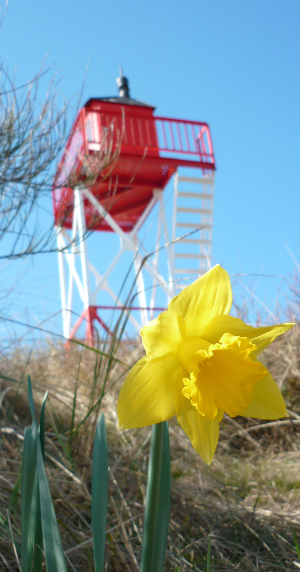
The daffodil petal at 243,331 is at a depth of 285 mm.
